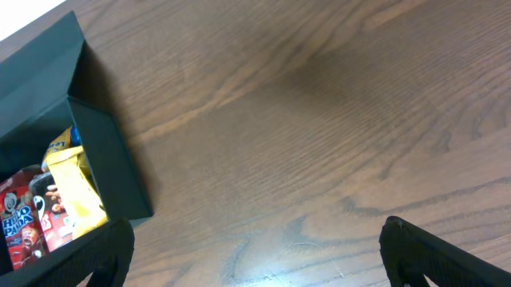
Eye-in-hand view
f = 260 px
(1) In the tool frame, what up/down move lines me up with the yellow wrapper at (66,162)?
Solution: 0.085 m down
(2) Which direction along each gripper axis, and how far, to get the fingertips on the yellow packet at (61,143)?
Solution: 0.275 m left, 0.081 m down, 0.257 m forward
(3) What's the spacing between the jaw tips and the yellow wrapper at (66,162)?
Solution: 0.325 m
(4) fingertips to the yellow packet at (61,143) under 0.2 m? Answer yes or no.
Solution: no
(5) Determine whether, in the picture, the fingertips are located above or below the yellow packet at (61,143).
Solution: below
